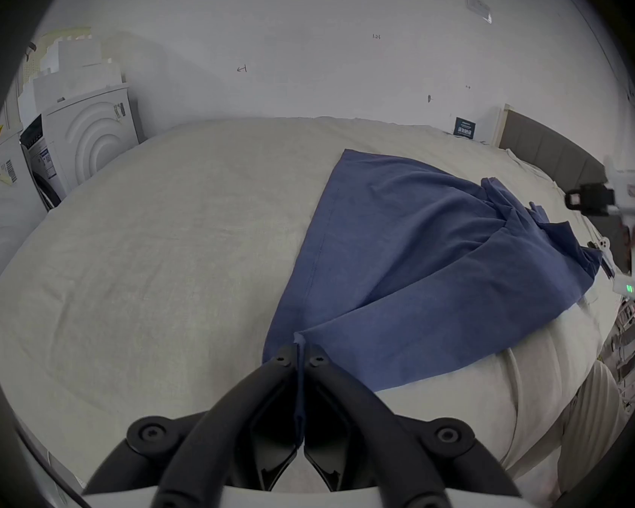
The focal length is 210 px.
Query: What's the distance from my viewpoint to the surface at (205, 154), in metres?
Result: 0.412 m
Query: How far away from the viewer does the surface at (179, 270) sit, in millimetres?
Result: 182 mm
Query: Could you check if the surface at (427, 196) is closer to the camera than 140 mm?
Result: No
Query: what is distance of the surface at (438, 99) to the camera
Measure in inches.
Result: 34.4 in
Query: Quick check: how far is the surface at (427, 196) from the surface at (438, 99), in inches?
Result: 43.8 in
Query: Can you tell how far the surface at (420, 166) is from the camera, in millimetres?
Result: 378 mm
